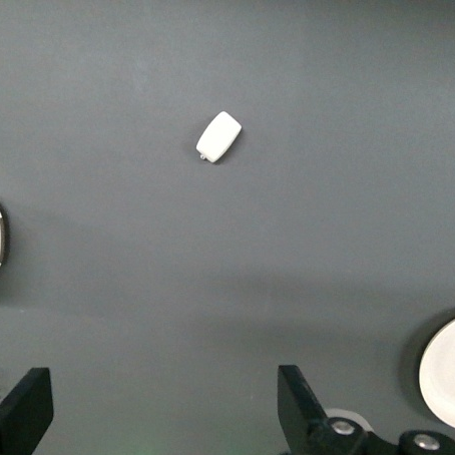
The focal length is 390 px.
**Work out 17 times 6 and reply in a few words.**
It's 102.

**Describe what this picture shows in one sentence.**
A small white object lies on a plain grey surface, with black gripper fingers at the bottom and round objects partly visible at the left and right edges.

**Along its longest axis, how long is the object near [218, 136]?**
0.066 m

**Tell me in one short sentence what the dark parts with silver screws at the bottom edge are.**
They are part of the robot's or hand-held gripper.

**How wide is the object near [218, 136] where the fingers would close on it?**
0.040 m

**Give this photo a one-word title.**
Sparse

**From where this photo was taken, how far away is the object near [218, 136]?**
0.507 m

